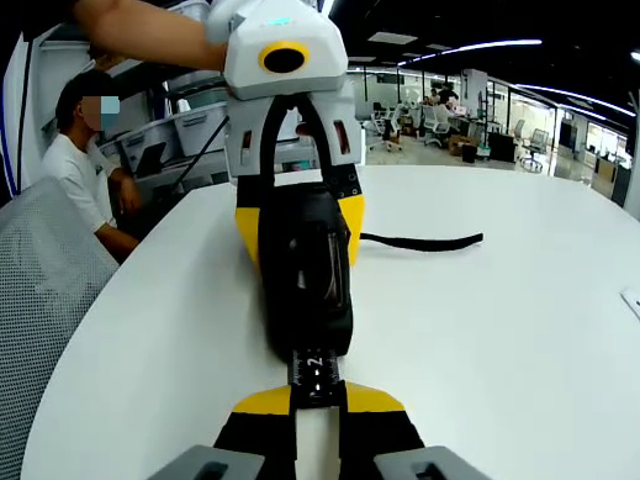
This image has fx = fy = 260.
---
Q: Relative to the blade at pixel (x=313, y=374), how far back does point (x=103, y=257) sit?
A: Estimated 12.3cm.
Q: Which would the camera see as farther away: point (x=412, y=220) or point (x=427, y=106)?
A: Point (x=427, y=106) is further.
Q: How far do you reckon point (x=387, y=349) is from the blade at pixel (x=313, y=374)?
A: Straight line: 5.0cm.
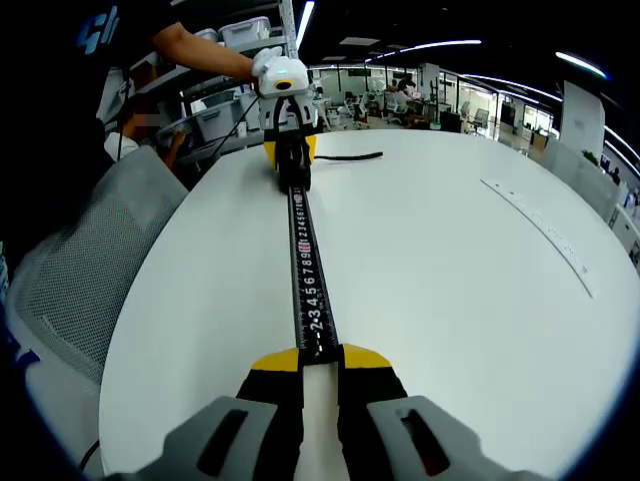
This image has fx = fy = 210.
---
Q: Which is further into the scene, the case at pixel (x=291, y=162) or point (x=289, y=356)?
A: The case at pixel (x=291, y=162) is farther.
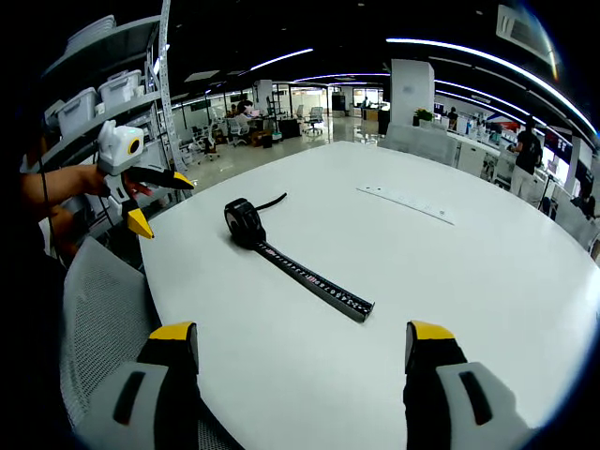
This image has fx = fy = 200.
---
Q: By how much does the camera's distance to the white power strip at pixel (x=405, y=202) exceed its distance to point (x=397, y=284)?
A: Depth difference is 20.5cm.
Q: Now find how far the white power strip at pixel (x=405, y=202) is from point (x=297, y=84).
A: Around 637.9cm.
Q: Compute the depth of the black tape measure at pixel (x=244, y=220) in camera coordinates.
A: The camera is 34.9cm from the black tape measure at pixel (x=244, y=220).
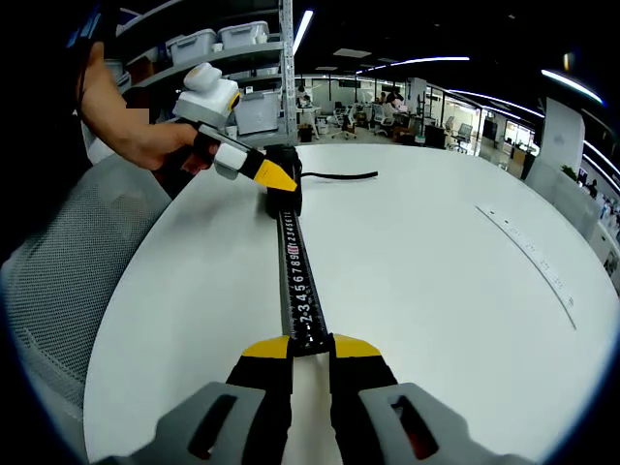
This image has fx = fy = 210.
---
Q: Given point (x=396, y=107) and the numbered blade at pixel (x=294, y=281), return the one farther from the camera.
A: That's point (x=396, y=107).
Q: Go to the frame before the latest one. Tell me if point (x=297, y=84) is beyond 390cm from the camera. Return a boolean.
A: true
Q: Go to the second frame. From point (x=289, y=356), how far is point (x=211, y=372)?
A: About 7.9cm apart.
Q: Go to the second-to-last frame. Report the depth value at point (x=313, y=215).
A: Looks like 46.1cm.
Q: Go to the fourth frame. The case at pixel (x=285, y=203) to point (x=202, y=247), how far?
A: Approximately 11.7cm.
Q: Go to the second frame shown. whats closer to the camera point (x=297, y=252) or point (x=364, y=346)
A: Point (x=364, y=346) is in front.
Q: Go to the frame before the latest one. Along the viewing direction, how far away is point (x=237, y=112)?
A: Roughly 463.3cm from the viewpoint.
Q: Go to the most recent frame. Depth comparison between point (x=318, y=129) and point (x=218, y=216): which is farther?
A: Point (x=318, y=129) is deeper.
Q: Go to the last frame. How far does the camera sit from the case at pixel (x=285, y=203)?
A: The camera is 25.2cm from the case at pixel (x=285, y=203).
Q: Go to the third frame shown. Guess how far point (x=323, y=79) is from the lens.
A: 493.7cm from the camera.
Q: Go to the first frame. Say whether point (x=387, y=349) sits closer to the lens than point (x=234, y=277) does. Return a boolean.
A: true
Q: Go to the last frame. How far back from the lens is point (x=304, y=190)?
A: Maybe 33.1cm.
